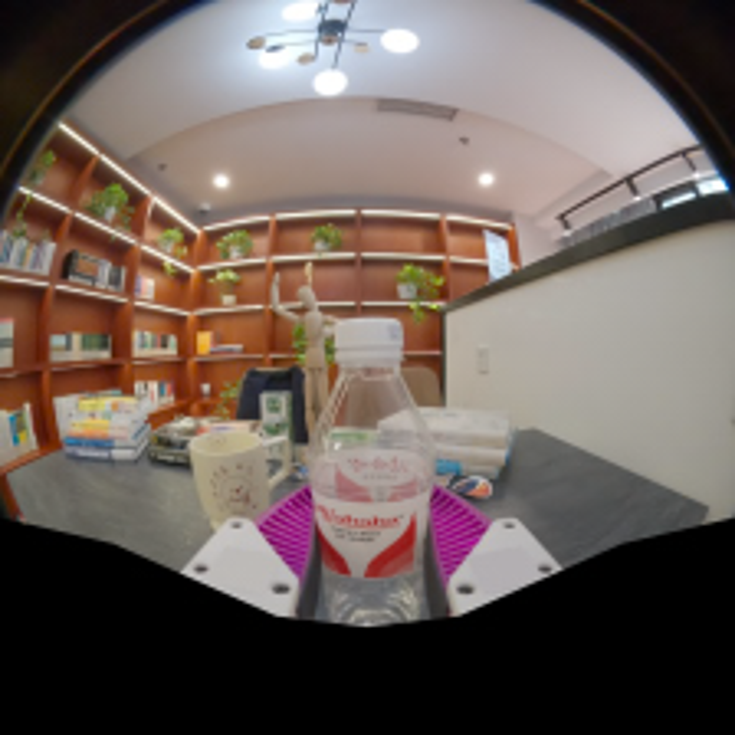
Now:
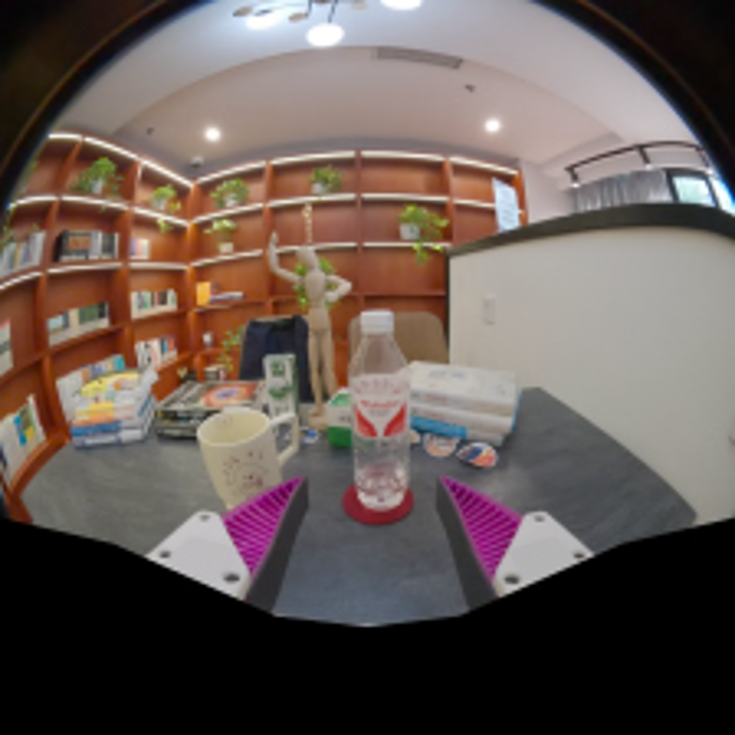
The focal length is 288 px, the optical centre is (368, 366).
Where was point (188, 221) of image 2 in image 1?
[193, 268]
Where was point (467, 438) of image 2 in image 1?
[462, 473]
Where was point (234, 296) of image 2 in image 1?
[234, 349]
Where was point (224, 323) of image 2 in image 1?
[223, 374]
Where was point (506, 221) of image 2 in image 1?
[500, 273]
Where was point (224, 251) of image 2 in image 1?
[227, 302]
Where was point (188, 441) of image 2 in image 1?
[180, 467]
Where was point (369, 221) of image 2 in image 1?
[368, 280]
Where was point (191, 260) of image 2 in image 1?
[194, 309]
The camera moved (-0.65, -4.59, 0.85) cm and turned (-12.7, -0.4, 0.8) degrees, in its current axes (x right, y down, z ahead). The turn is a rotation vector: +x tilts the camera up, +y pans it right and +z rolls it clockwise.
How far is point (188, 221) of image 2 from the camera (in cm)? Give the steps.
Same point in image 1: (193, 268)
Lens distortion: too large to triangulate
Estimated depth ≈ 198.1 cm
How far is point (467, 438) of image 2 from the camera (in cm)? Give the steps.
Same point in image 1: (462, 473)
Lens distortion: too large to triangulate
Estimated depth ≈ 45.4 cm
